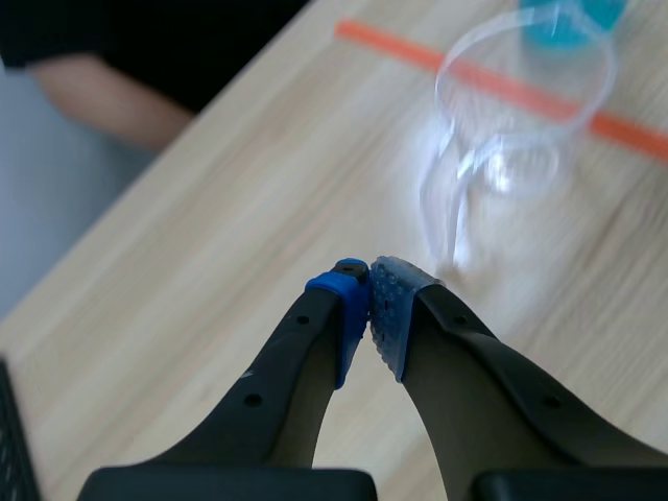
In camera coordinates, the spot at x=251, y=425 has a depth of 0.060 meters.
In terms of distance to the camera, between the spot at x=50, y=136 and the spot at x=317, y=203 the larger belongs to the spot at x=50, y=136.
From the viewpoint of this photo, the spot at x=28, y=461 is 0.335 meters away.
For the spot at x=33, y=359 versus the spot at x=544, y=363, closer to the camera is the spot at x=544, y=363.
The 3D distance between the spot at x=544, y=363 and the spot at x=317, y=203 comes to 0.203 meters.
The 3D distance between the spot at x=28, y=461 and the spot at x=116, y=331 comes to 0.121 meters.
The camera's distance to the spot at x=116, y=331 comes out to 0.363 meters.
